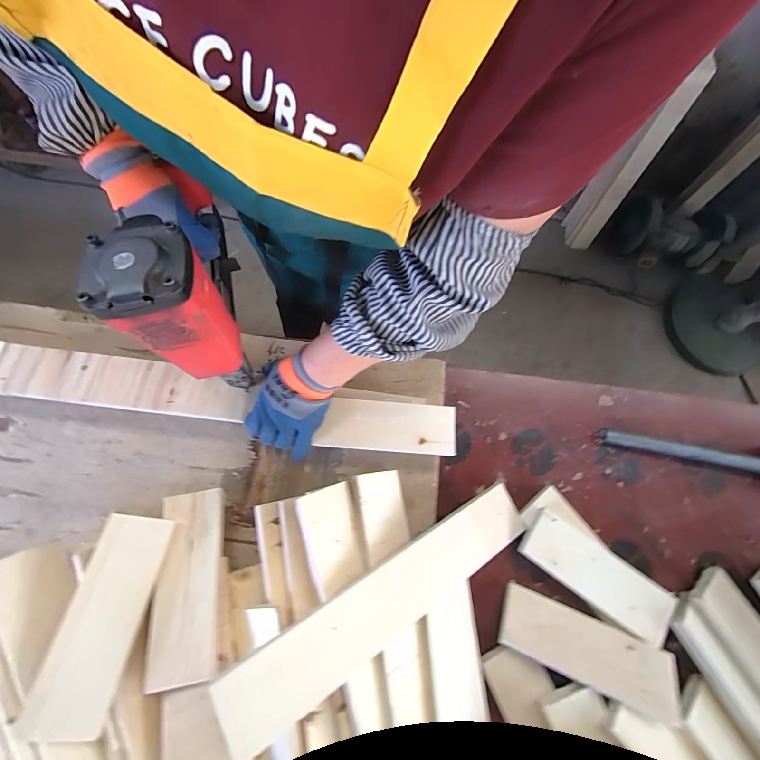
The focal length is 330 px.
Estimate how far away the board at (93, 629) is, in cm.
36.1
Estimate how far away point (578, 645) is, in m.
0.41
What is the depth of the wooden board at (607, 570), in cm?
44.0
